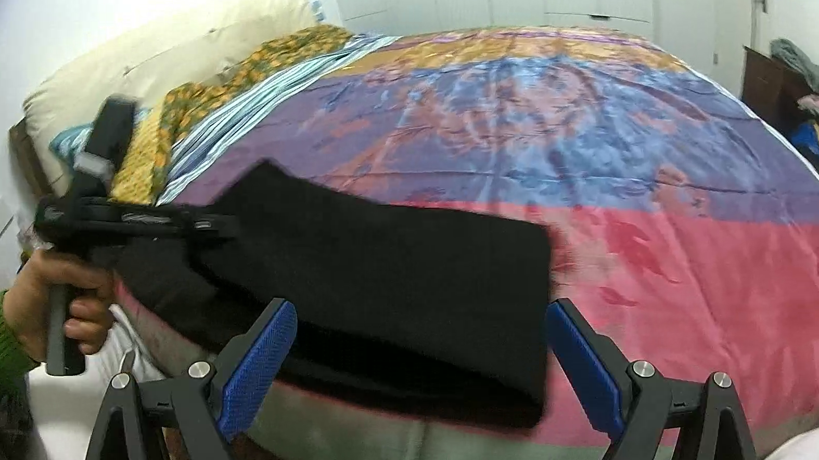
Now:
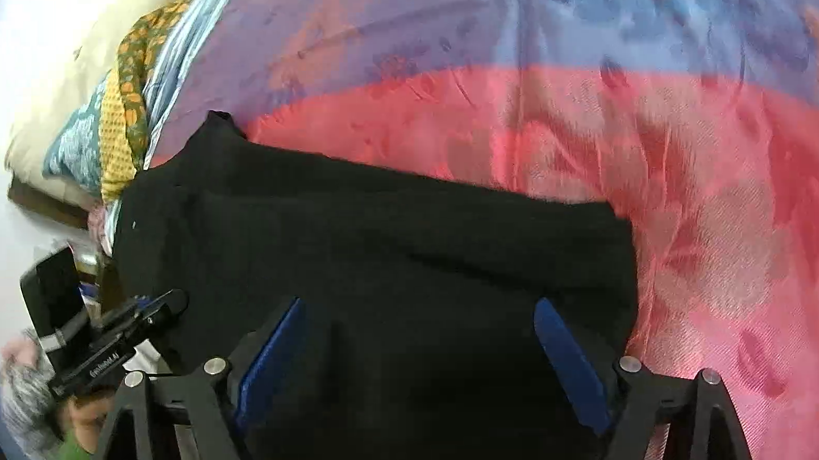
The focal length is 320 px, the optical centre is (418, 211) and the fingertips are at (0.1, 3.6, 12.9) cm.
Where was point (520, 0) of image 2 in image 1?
[494, 175]
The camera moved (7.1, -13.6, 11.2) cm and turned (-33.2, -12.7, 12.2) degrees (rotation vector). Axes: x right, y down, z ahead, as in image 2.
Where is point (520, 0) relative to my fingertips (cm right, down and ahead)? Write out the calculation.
Same point in image 1: (494, 175)
Lens distortion: too large to triangulate
Estimated depth: about 14.6 cm
Right of the camera: about 5.8 cm
Down from the camera: about -12.0 cm
Offset = (right, down, depth) - fingertips = (5.8, -12.0, 14.6) - (0.1, 3.6, 12.9) = (5.7, -15.6, 1.7) cm
Between the fingers? no
